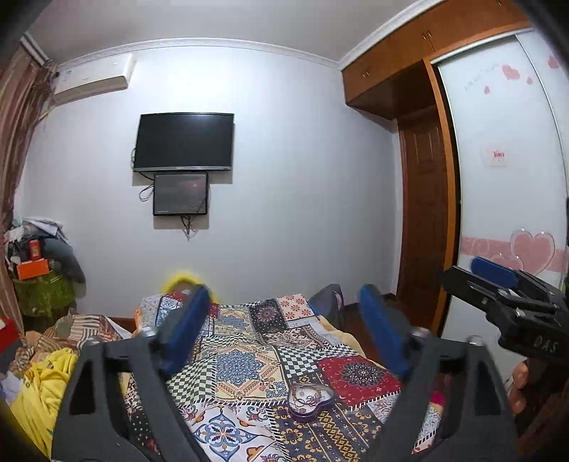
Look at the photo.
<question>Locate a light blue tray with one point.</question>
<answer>No light blue tray visible.</answer>
<question>Point to a purple heart-shaped box, then give the depth in feet.</question>
<answer>(311, 400), 1.1 feet</answer>
<question>Please give distance of the surface at (185, 165) from the surface at (108, 215). Report lengths in feet.</question>
<answer>2.3 feet.</answer>
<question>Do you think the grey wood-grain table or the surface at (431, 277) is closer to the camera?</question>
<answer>Not in the image.</answer>
<question>Can you see the smaller screen? True or false?</question>
<answer>True.</answer>
<question>how far is the surface at (203, 65) from the surface at (398, 172) in real life
Report lengths in feet.</question>
<answer>7.1 feet.</answer>
